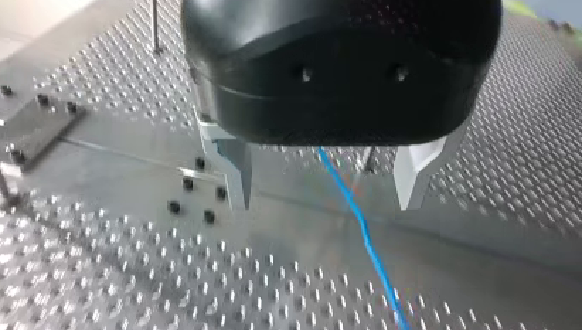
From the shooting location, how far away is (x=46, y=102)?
0.428m

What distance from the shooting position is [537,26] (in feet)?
2.929

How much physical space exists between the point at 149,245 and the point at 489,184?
34.7 cm

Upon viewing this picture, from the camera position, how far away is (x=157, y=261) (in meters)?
0.318

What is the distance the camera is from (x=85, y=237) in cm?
32.4

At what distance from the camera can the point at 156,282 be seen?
0.999 feet

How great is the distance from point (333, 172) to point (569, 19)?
919 millimetres

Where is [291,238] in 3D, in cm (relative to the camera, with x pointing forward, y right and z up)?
(35.6, 0.0, -6.1)

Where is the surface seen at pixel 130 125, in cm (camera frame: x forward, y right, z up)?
(43.3, -16.0, 4.0)

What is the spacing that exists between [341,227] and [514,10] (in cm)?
83.0

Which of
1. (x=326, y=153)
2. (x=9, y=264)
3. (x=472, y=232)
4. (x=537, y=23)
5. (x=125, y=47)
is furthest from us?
(x=537, y=23)

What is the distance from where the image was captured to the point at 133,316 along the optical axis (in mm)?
283

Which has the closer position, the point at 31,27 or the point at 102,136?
the point at 102,136

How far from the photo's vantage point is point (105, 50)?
0.533 m

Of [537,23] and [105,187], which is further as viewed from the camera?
[537,23]

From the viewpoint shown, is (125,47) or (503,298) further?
(125,47)

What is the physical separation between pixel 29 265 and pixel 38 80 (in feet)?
0.810

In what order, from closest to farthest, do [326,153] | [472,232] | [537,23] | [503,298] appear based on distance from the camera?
1. [503,298]
2. [472,232]
3. [326,153]
4. [537,23]

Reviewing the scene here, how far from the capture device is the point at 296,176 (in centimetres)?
41.7

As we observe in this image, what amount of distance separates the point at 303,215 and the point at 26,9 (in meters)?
1.818

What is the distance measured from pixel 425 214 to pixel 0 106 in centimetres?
42.2

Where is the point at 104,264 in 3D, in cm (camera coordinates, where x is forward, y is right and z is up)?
(30.9, -13.4, -7.1)

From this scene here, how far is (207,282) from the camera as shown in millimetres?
311
